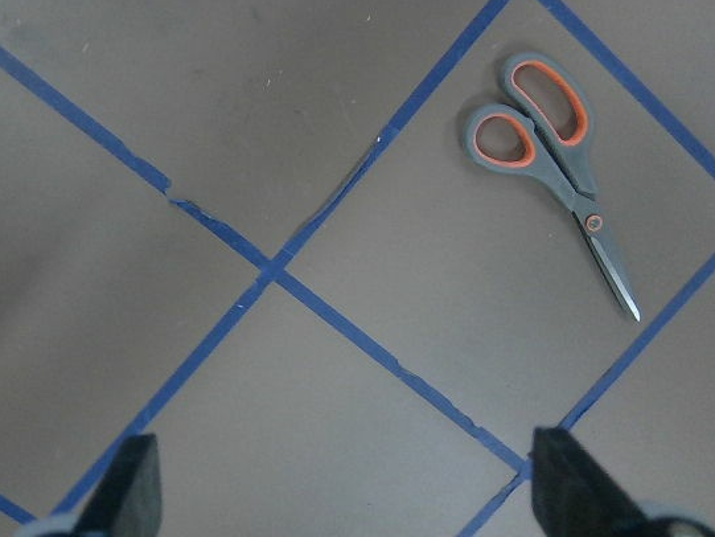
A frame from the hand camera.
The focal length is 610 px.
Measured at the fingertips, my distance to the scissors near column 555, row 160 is 29.2cm.
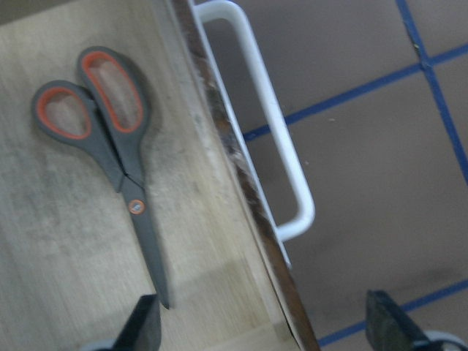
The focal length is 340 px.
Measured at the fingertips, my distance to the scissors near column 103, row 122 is 16.8cm.
